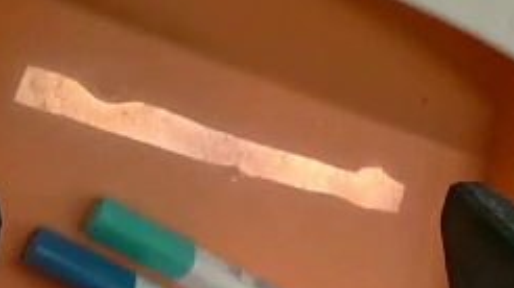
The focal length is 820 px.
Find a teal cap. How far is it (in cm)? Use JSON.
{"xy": [120, 228], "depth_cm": 22.1}
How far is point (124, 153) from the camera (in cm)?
23.2
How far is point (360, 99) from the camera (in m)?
0.26
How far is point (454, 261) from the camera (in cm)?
14.4
